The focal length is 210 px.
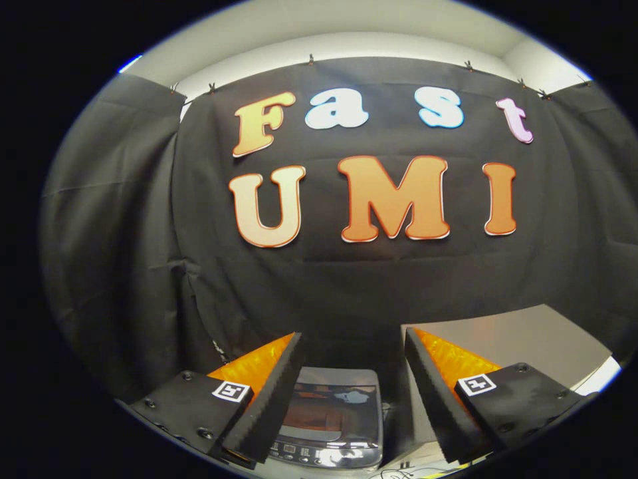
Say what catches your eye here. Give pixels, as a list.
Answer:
- small grey top-loading washing machine (329, 419)

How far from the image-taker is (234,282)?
0.871 metres

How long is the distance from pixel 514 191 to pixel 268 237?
0.966m

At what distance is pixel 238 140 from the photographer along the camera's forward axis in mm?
779

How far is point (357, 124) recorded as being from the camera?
0.659 meters

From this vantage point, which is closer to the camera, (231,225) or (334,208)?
(334,208)

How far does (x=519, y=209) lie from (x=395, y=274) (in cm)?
58.0

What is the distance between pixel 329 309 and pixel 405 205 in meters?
0.510

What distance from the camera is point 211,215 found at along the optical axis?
854 mm

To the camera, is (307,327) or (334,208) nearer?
(334,208)

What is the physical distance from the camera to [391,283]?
705mm

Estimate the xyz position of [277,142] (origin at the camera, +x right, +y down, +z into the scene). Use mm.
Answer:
(-174, -425, 740)

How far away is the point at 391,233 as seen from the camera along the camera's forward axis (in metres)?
0.673

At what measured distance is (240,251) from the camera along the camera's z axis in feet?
2.746

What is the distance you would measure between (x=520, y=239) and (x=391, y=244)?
21.11 inches

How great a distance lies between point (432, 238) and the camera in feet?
2.111

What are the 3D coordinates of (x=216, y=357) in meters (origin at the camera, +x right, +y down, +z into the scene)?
(-0.552, 0.670, 0.830)

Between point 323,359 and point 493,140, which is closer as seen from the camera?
point 493,140
